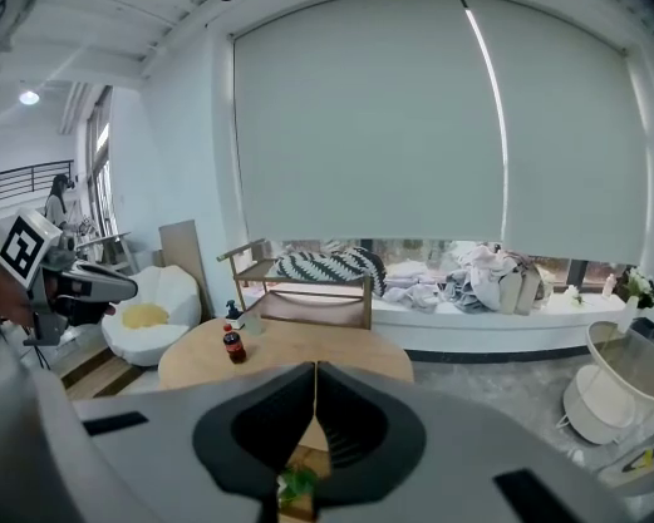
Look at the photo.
Check whether the distance from the camera to the surface at (236,196) is below 2 feet.
Answer: no
Which sits further from the lens, the surface at (161,284) or the surface at (491,320)? Tell me briefly.
Answer: That would be the surface at (161,284).
Given the surface at (374,225) and the surface at (230,247), return the one closer to the camera. Tell me briefly.
Answer: The surface at (374,225), it seems.
So how far away from us is the surface at (269,119) in this picture? Tell me briefly.
Answer: 3.6 feet.
I want to know how far the surface at (163,247) is from the camera. Tell me briefly.
Answer: About 5.0 feet from the camera.
how far between the surface at (491,320) and the surface at (374,225)
Tell me briefly.
Answer: Estimated: 2.9 feet.
